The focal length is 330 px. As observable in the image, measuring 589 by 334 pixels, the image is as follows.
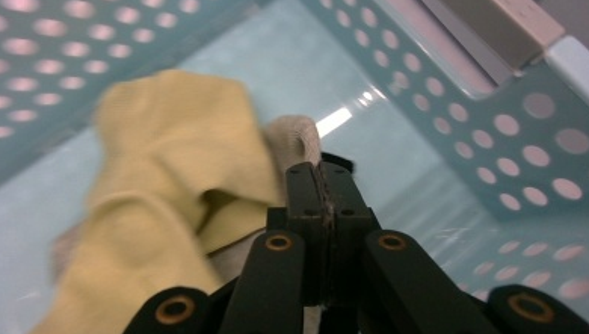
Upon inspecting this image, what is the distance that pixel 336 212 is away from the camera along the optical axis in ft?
0.265

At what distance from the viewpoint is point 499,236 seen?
6.26 inches

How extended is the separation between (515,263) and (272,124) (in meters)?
0.117

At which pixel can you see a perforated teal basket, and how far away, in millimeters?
(514,129), 122 millimeters

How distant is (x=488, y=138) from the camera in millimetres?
136

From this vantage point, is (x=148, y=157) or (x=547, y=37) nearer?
(x=547, y=37)

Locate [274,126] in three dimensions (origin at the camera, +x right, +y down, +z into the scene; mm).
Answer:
(-10, -19, 155)

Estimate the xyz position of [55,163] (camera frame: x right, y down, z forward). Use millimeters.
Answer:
(-136, -2, 182)

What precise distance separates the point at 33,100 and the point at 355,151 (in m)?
0.168

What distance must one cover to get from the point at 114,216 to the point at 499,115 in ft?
0.512

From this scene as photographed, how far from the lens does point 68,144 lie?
184mm

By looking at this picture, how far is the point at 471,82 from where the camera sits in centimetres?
12.8

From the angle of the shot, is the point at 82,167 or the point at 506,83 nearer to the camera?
the point at 506,83

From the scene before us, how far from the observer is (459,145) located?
0.509ft

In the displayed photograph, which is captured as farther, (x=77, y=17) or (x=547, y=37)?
(x=77, y=17)

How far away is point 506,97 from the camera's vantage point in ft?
0.384

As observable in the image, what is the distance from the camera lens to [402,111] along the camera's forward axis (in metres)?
0.177

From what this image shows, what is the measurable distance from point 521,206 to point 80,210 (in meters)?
0.217
